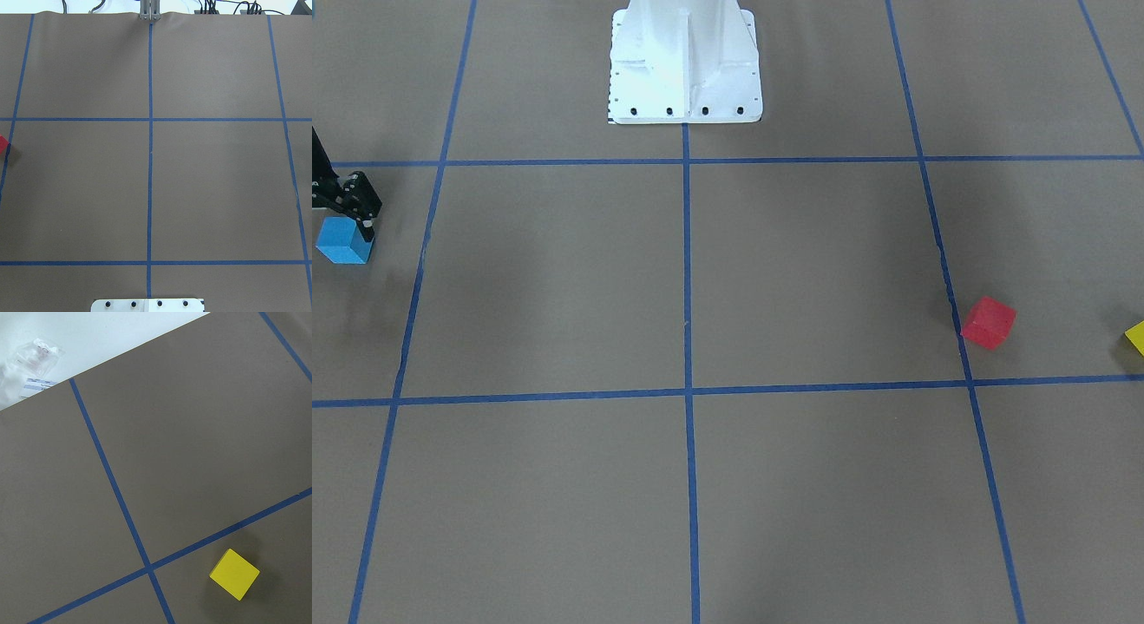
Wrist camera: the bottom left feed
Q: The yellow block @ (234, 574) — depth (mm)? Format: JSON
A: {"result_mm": 422}
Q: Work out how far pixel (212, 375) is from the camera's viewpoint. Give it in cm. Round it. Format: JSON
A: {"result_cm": 57}
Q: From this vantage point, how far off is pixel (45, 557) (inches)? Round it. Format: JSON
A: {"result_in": 20}
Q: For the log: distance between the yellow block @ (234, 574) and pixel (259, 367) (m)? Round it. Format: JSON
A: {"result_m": 0.38}
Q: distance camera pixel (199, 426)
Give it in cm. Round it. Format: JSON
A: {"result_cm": 54}
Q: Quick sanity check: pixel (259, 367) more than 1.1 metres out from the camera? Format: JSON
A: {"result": false}
